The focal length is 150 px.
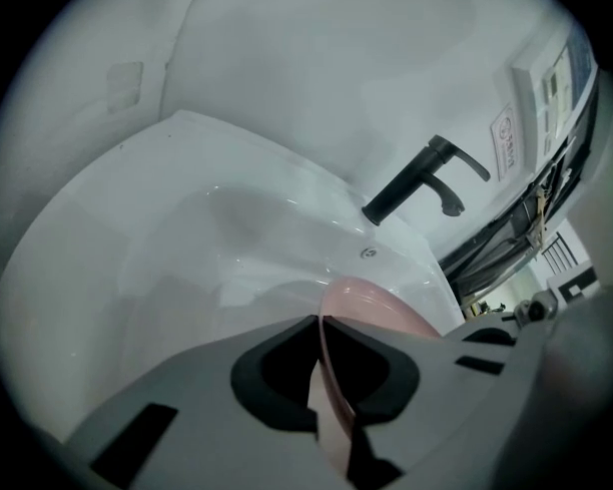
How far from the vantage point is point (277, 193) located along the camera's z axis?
161 millimetres

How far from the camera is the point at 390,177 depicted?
279 mm

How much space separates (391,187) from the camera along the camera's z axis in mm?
219

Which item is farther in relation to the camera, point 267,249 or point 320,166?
point 320,166

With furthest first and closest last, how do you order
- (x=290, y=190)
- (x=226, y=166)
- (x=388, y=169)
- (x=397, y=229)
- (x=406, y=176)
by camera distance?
1. (x=397, y=229)
2. (x=388, y=169)
3. (x=406, y=176)
4. (x=290, y=190)
5. (x=226, y=166)

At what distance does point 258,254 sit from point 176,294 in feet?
0.357

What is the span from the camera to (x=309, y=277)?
0.245m

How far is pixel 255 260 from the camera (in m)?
0.204

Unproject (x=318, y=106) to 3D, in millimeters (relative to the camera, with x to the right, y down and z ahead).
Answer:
(15, -208, 179)

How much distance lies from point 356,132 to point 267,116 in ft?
0.476

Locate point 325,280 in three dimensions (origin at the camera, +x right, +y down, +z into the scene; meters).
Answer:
(0.032, 0.062, 0.259)

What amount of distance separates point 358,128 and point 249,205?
0.219 meters

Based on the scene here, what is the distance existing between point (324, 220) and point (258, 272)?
4.45 inches

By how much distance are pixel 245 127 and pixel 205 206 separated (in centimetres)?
16.3

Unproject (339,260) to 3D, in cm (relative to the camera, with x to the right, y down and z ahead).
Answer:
(5.4, 2.5, 24.5)

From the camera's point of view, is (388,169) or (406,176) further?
(388,169)

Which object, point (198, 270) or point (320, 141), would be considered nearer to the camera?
point (198, 270)

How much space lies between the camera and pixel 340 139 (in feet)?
0.728

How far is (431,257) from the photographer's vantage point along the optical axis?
0.389 meters

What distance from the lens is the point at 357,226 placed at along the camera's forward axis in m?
0.219

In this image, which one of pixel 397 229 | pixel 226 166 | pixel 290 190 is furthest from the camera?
pixel 397 229

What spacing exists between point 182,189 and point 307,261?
179 mm

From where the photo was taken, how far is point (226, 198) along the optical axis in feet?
0.445
